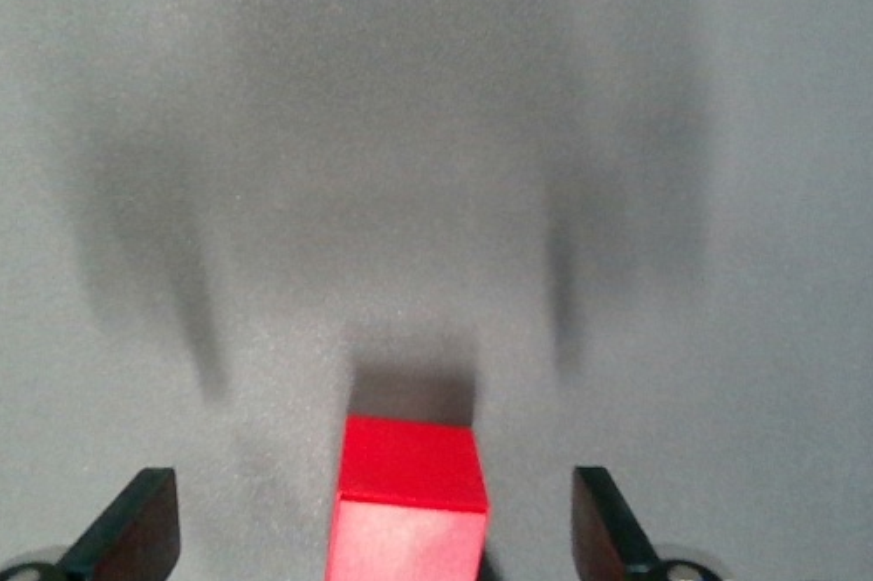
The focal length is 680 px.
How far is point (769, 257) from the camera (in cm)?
18.0
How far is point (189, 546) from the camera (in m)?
0.19
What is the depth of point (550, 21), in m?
0.16
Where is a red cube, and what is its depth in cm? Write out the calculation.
Pixel: (411, 513)
Edges: (334, 516), (483, 534)
Size in pixels = √((483 − 334)² + (534 − 516)²) = 150 px
Actual size ≈ 3.3 cm
Depth = focal length × actual size / size in pixels = 680 × 3.3 / 150 = 15.0 cm
